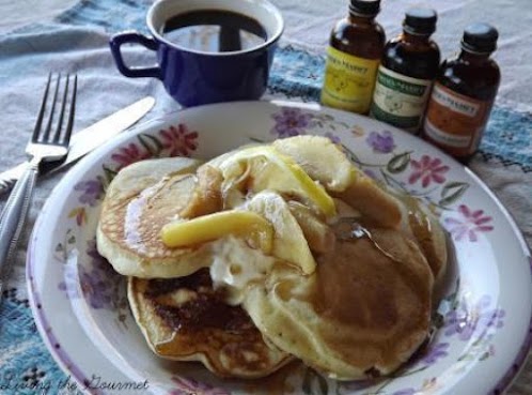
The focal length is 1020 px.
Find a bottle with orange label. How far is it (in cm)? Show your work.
Location: (464, 94)
Endpoints: (448, 152), (485, 24)
Span in the image = sqrt((485 - 448)**2 + (152 - 24)**2) = 133 px
True span ~ 9.4 cm
Distance = focal length * true span / span in the image = 1020 * 9.4 / 133 = 72.1 cm
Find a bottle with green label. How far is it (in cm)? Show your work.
Location: (407, 73)
Endpoints: (393, 125), (424, 9)
Span in the image = sqrt((424 - 393)**2 + (125 - 9)**2) = 120 px
True span ~ 8.6 cm
Distance = focal length * true span / span in the image = 1020 * 8.6 / 120 = 73.1 cm
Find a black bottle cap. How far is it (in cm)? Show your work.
Location: (480, 39)
Endpoints: (462, 41), (498, 36)
Span in the image = sqrt((498 - 462)**2 + (41 - 36)**2) = 36 px
True span ~ 2.5 cm
Distance = focal length * true span / span in the image = 1020 * 2.5 / 36 = 70.8 cm
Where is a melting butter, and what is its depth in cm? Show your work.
Location: (237, 267)
Endpoints: (232, 304), (240, 239)
Span in the image = sqrt((240 - 232)**2 + (304 - 239)**2) = 65 px
True span ~ 3.9 cm
Distance = focal length * true span / span in the image = 1020 * 3.9 / 65 = 61.2 cm
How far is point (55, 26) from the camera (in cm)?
88.4
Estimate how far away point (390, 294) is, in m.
0.611
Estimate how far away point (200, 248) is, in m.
0.605
